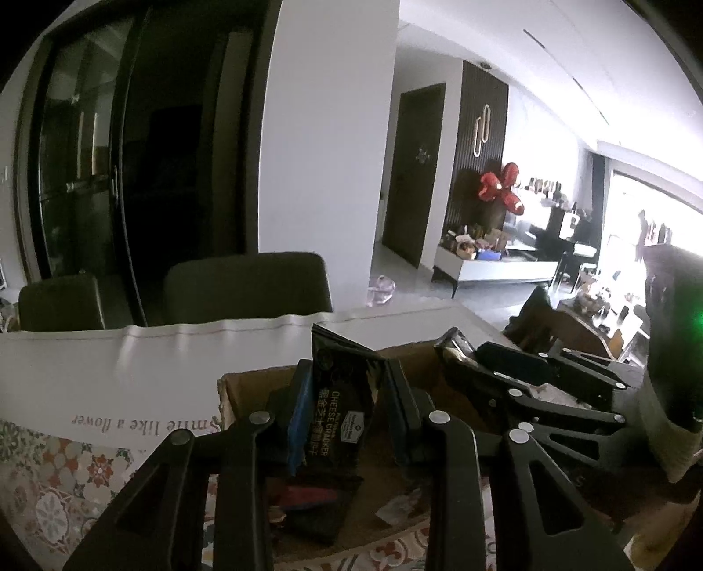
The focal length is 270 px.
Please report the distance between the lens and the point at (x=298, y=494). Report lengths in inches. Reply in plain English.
The camera is separated from the point at (x=298, y=494) by 8.0 inches.

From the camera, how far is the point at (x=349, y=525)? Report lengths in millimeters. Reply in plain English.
The point at (x=349, y=525) is at a depth of 202 millimeters.

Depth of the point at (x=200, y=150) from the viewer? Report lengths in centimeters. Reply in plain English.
The point at (x=200, y=150) sits 103.9 centimeters from the camera.

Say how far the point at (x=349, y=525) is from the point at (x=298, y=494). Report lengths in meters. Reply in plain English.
The actual distance between the point at (x=349, y=525) and the point at (x=298, y=494) is close to 0.066 meters.

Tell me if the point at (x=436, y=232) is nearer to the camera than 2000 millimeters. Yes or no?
no

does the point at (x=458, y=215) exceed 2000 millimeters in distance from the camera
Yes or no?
yes

